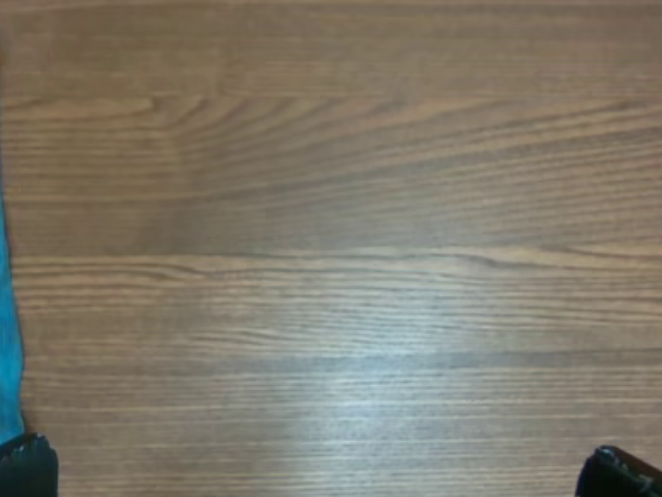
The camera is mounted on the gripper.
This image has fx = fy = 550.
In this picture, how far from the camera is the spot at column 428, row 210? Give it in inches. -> 15.2 inches
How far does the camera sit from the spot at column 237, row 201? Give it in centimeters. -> 37.7 centimeters
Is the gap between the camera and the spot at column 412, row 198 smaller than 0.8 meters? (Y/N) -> Y
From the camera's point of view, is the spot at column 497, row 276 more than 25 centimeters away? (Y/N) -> Y
